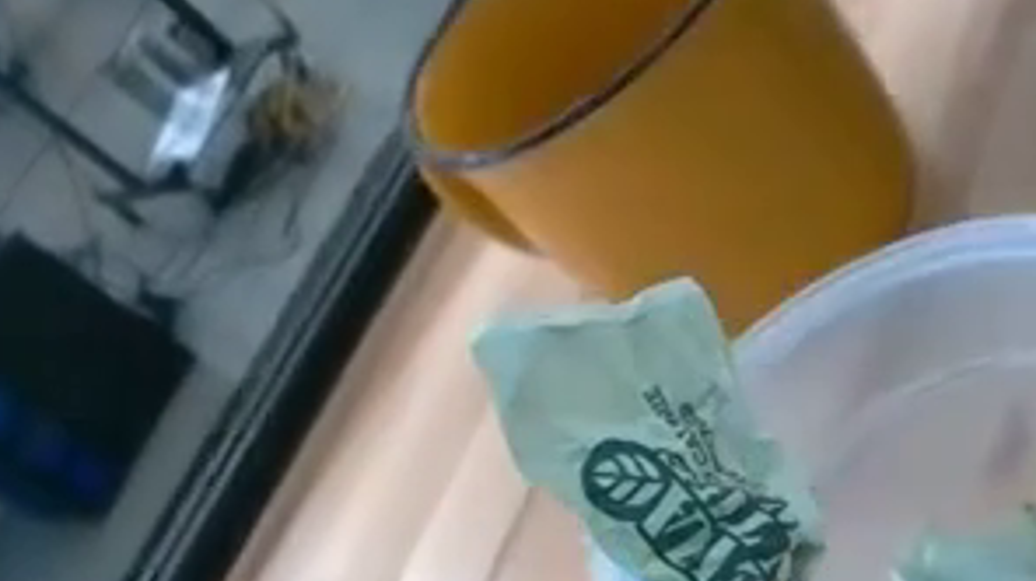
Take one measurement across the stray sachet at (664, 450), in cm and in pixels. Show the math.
True size: about 2.1 cm
Opposite edges: (568, 502), (747, 406)
Size in the image = sqrt((747 - 568)^2 + (502 - 406)^2) = 203 px
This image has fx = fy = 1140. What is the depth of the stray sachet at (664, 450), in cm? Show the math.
Distance = focal length * true size / size in the image = 1140 * 2.1 / 203 = 11.8 cm
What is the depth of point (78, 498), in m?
2.50
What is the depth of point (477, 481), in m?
0.35
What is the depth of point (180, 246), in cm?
304.8
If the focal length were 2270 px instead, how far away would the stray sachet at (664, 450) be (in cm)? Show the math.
Distance = focal length * true size / size in the image = 2270 * 2.1 / 203 = 23.5 cm
